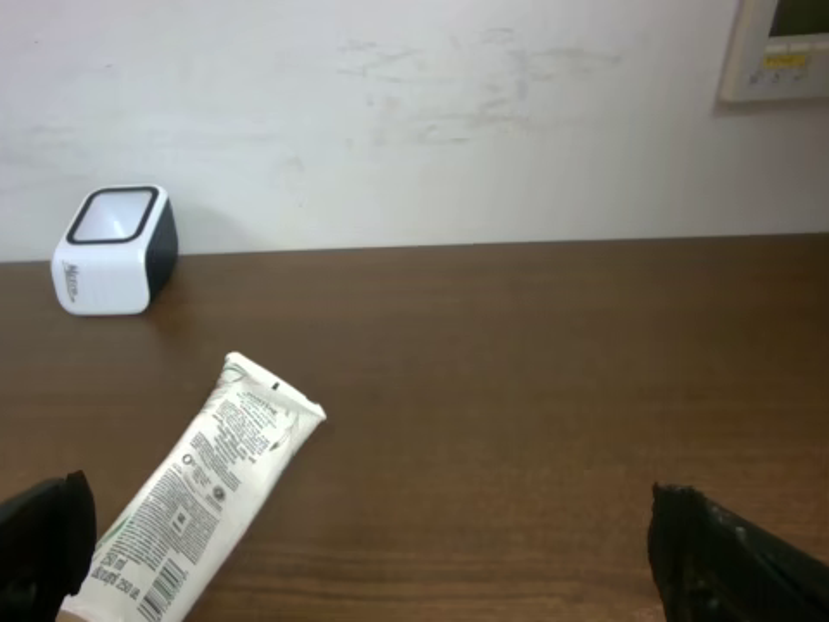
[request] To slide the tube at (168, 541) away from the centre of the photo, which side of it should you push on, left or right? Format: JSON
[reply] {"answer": "right"}
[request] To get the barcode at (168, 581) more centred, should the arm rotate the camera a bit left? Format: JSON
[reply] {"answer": "yes"}
